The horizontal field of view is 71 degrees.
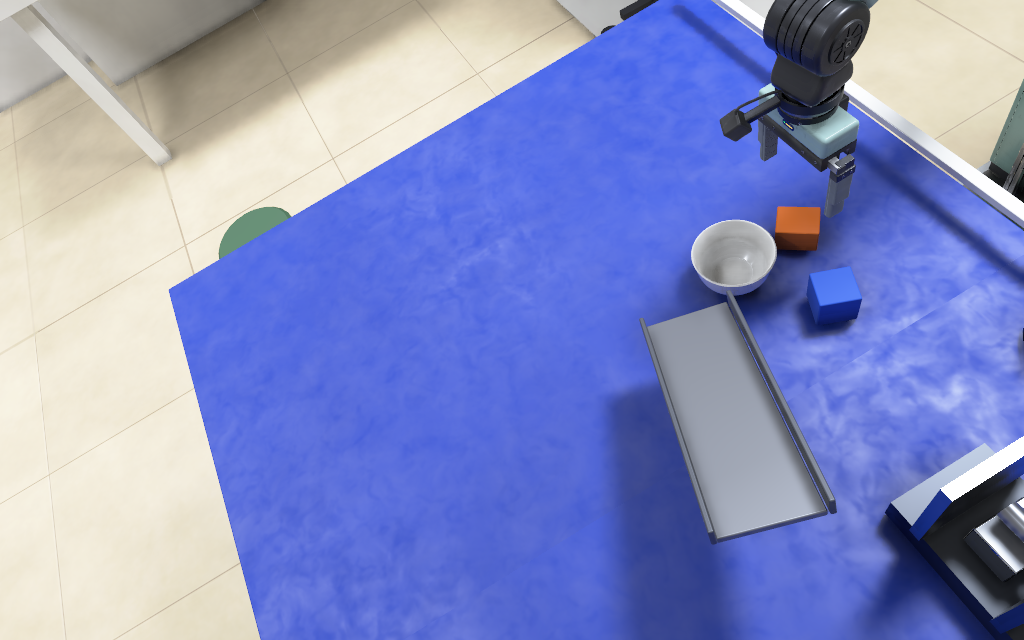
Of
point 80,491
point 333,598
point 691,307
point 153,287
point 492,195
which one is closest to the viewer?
point 333,598

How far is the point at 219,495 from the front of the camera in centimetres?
196.0

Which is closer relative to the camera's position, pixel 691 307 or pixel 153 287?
pixel 691 307

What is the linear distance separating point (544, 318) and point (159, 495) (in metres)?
1.508

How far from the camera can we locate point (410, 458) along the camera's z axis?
0.980 metres

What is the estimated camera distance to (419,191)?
1.235 m

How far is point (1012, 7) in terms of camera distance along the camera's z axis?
2.080 metres

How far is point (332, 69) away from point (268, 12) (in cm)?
62.2

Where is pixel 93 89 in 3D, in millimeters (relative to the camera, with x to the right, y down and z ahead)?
(-1452, -800, 2485)

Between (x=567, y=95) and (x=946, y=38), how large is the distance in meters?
1.495

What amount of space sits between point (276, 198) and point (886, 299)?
2.105 metres

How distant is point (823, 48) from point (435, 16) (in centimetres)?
240.5

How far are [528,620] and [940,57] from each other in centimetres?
204.7

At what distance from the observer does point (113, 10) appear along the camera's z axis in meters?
2.962

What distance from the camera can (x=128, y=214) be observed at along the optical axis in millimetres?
2694

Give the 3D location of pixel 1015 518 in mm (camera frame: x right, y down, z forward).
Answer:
(464, 183, 660)

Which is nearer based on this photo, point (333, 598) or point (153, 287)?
point (333, 598)

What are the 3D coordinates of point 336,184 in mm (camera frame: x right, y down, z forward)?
(-605, -467, 2470)

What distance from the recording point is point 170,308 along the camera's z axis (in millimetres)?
2379

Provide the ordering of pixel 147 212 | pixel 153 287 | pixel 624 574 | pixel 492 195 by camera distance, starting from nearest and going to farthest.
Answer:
pixel 624 574, pixel 492 195, pixel 153 287, pixel 147 212

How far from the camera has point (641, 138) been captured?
1.162 m

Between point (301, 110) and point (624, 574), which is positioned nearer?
point (624, 574)

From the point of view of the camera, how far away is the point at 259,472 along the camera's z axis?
1034 millimetres
